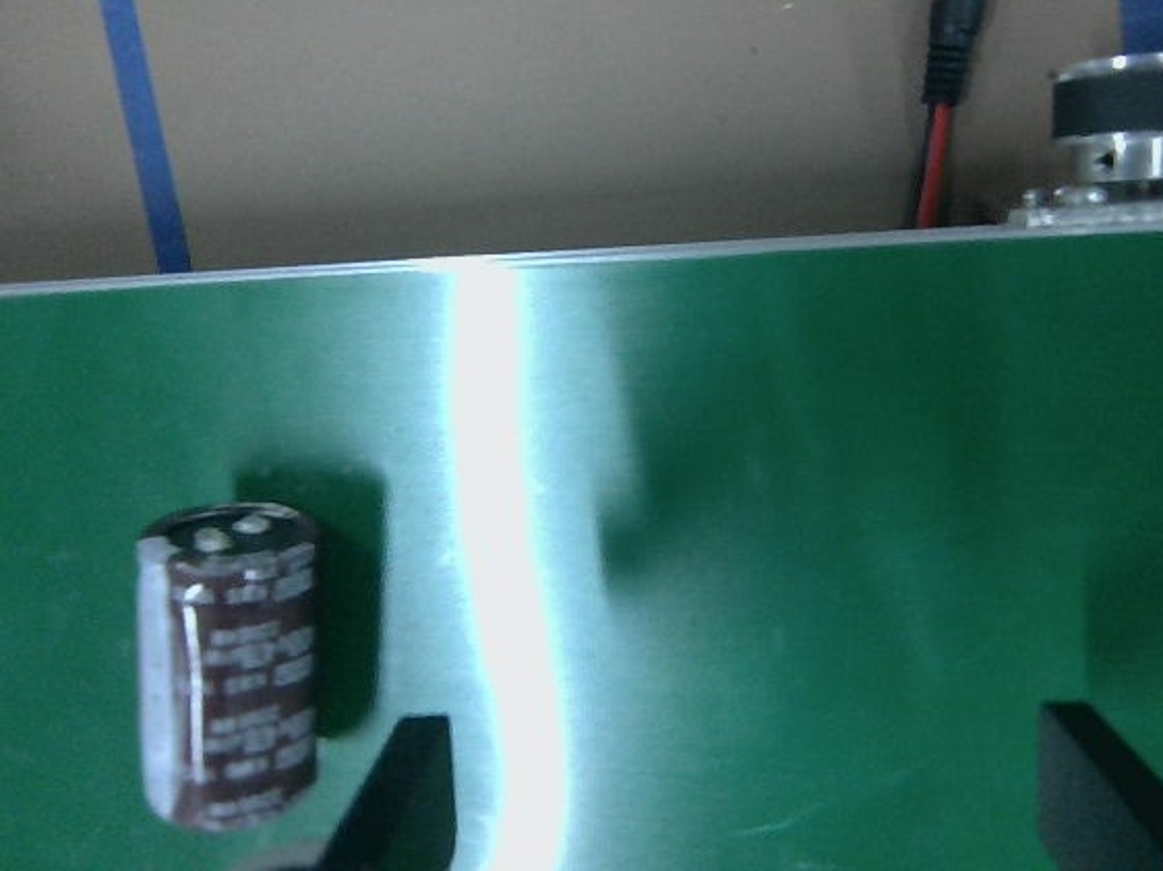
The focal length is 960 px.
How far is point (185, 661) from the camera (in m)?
0.168
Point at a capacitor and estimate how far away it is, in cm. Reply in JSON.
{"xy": [228, 580], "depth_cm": 16.7}
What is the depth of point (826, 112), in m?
0.215
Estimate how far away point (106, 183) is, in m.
0.254
